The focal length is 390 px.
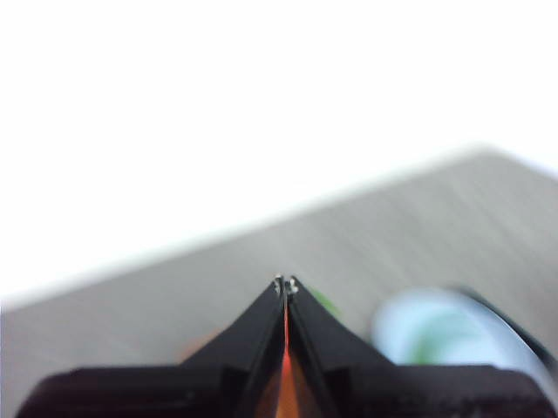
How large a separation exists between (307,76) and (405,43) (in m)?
0.24

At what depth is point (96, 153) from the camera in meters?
0.62

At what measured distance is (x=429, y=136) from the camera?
3.307ft

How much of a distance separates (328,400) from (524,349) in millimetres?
611

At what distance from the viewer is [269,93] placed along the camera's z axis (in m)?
0.73

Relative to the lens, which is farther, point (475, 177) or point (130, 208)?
point (475, 177)

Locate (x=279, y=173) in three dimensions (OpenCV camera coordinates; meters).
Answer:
(-0.013, -0.076, 0.831)

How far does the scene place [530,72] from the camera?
1062mm

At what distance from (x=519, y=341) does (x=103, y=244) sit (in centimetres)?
68.1

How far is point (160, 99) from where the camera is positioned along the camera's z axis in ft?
2.08

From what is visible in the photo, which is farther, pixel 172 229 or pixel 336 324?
pixel 172 229

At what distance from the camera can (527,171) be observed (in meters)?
0.94

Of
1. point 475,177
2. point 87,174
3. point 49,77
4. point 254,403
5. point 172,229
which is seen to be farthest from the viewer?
point 475,177

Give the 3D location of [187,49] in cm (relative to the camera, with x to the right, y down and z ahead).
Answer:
(-15.2, -25.0, 61.9)

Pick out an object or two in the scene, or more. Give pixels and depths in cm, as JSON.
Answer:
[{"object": "plate", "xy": [453, 336], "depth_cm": 57.8}]

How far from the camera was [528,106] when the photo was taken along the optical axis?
3.708ft

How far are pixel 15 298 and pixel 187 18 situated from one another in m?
0.54

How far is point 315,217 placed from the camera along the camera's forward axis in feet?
2.72
